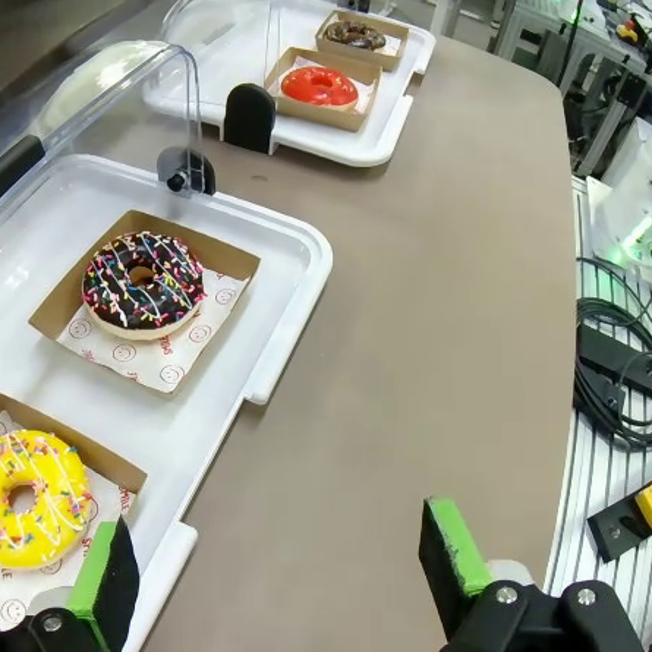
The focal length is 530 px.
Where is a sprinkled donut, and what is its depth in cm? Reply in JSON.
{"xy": [142, 282], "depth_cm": 41.2}
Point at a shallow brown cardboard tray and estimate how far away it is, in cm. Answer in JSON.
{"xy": [97, 457], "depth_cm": 33.4}
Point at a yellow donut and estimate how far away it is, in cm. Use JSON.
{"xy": [32, 538], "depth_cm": 28.8}
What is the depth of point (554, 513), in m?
0.364
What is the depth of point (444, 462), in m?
0.381
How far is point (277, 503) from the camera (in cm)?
35.5
